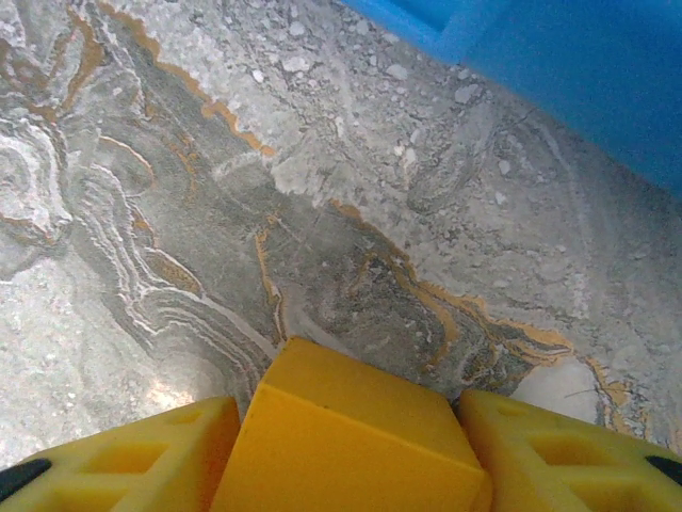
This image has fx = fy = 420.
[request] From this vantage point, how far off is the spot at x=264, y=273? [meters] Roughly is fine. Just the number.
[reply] 0.10
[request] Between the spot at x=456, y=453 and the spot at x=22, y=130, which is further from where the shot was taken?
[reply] spot at x=22, y=130
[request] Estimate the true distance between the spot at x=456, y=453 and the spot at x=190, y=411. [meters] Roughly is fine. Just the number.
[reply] 0.05
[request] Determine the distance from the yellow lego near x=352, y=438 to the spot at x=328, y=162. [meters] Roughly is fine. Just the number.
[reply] 0.06
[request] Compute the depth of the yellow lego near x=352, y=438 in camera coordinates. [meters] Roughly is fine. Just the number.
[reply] 0.07
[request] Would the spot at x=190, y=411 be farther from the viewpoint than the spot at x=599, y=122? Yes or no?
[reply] yes
